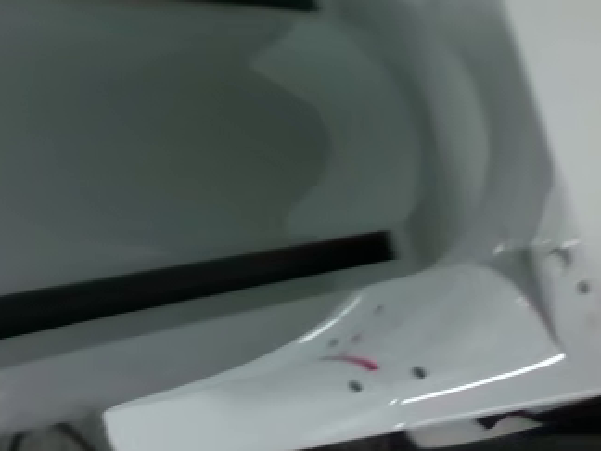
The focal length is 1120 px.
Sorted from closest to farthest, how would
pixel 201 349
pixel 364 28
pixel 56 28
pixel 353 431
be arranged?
pixel 56 28 < pixel 201 349 < pixel 364 28 < pixel 353 431

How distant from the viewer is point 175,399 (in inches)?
37.36

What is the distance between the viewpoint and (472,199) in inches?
27.15

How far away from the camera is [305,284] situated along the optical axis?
555 mm

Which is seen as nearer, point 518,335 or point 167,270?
point 167,270

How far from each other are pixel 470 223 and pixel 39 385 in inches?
12.74

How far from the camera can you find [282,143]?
0.572 metres

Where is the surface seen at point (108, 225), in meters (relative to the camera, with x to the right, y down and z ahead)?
(-0.078, 0.000, 0.454)

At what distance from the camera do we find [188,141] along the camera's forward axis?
51.3 cm

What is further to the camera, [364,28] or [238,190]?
[364,28]

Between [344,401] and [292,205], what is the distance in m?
0.322

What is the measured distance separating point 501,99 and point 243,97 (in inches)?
9.19

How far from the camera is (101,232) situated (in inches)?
17.73

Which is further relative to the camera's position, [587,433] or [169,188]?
[587,433]

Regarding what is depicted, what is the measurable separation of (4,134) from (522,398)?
1.491ft

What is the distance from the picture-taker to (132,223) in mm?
466

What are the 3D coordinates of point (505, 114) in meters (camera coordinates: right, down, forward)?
(0.130, -0.071, 0.729)

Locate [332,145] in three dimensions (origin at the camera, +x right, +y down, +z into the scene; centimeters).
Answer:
(1.8, -4.3, 60.7)

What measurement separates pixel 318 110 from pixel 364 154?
1.57 inches

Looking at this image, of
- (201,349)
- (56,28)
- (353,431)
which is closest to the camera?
(56,28)

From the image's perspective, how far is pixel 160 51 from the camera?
1.718ft

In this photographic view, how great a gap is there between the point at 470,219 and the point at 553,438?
322 mm

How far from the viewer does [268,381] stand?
885 mm
